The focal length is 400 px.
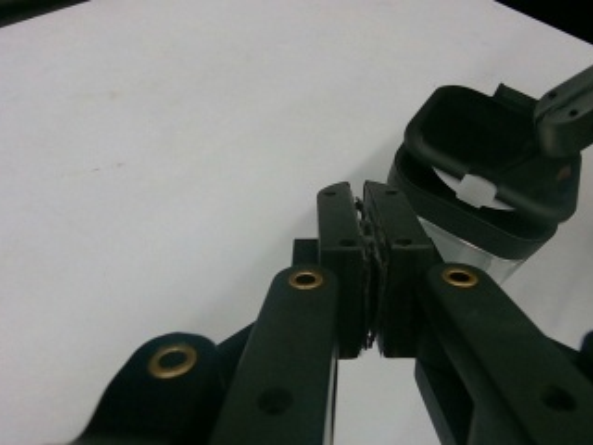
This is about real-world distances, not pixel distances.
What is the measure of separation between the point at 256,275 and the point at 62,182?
0.432 ft

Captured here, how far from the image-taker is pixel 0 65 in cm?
30.9

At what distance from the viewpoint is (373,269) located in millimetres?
84

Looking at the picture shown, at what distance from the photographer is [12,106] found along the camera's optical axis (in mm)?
286

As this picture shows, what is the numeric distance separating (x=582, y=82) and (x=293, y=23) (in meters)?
0.296

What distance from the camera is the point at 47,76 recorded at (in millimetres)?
307

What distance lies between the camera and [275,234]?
0.804 ft

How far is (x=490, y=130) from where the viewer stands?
0.178 m

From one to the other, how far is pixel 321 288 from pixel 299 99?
0.903ft

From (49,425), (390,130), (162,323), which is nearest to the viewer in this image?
(49,425)

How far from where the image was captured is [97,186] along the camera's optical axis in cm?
25.3

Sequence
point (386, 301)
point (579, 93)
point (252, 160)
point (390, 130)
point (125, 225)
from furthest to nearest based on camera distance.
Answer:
point (390, 130) > point (252, 160) > point (125, 225) > point (579, 93) > point (386, 301)

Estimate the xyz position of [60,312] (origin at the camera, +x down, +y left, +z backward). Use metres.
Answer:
(0.044, 0.115, -0.206)

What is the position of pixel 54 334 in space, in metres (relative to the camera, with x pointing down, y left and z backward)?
(0.053, 0.114, -0.200)

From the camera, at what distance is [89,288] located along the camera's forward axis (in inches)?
8.45

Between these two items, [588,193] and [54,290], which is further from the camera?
[588,193]

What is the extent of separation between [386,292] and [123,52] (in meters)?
0.336

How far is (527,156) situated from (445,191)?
42 millimetres

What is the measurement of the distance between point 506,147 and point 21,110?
303 millimetres

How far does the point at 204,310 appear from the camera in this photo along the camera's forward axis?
8.39 inches

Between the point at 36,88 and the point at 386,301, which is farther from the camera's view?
the point at 36,88

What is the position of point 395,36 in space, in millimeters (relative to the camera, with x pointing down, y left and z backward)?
(-188, -101, -398)

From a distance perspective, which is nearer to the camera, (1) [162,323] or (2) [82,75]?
(1) [162,323]
